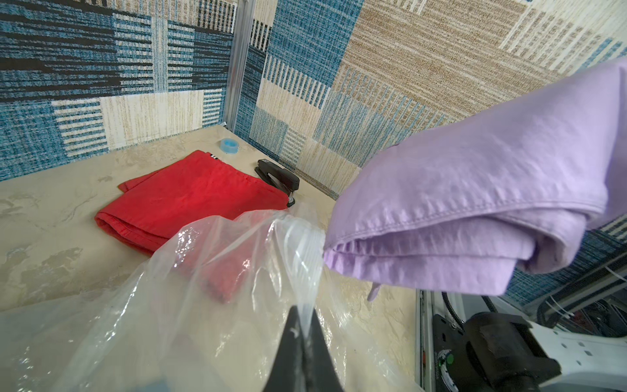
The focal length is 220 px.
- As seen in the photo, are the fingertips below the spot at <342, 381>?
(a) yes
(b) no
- b
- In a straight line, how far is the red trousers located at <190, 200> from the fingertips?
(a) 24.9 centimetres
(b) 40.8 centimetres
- b
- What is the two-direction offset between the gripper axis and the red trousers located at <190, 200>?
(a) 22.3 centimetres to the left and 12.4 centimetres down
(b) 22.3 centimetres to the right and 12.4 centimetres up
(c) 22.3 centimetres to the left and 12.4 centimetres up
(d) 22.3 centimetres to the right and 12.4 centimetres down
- a
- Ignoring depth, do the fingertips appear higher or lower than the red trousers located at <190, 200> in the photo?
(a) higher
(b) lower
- b
